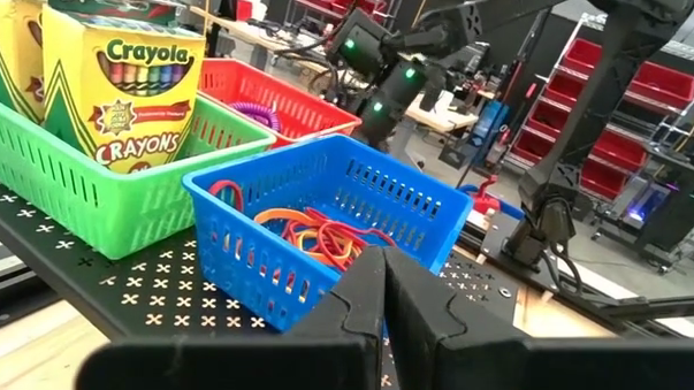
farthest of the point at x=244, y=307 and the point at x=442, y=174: the point at x=442, y=174
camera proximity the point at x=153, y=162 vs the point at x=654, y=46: the point at x=153, y=162
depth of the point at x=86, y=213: 16.8 cm
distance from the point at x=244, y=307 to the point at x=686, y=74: 451.9 cm
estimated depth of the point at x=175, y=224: 20.0 cm
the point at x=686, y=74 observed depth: 329.1 cm
